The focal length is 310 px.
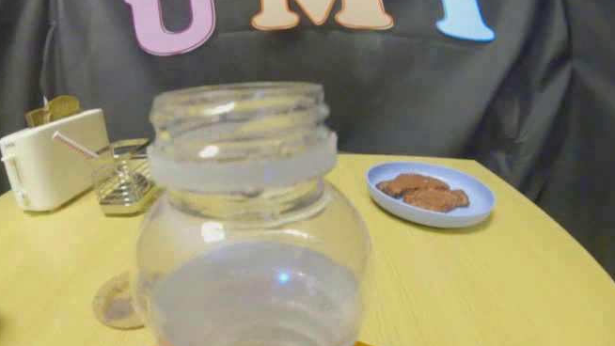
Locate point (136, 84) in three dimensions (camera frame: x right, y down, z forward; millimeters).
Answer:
(-496, -333, 801)

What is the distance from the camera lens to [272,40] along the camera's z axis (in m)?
0.722

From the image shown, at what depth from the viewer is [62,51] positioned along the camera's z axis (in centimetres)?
78.4

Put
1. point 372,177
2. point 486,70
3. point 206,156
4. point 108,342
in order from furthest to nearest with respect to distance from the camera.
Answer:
point 486,70
point 372,177
point 108,342
point 206,156

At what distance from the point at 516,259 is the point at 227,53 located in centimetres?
79.6

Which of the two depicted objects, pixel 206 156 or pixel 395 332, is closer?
pixel 206 156

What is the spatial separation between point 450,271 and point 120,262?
36.8 cm

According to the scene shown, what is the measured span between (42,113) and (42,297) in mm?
402

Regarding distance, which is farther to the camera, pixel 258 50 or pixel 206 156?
pixel 258 50

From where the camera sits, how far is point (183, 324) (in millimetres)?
66

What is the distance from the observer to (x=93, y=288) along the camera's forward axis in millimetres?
249

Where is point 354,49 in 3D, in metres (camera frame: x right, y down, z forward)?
(0.121, -0.355, 0.707)

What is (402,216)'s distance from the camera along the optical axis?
37.6 centimetres

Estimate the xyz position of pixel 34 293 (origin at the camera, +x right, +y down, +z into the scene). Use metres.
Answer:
(-0.317, 0.145, 0.226)

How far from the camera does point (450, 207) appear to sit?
39.7cm

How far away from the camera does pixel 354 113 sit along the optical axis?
0.762 m

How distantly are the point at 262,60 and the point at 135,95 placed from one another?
1.335 ft

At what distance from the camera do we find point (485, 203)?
0.394 meters

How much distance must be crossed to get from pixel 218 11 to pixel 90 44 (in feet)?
1.580

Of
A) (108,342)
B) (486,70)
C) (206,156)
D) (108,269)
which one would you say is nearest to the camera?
(206,156)

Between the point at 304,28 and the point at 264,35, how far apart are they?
3.96 inches

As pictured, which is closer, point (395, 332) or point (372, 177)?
point (395, 332)

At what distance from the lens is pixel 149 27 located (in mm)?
739
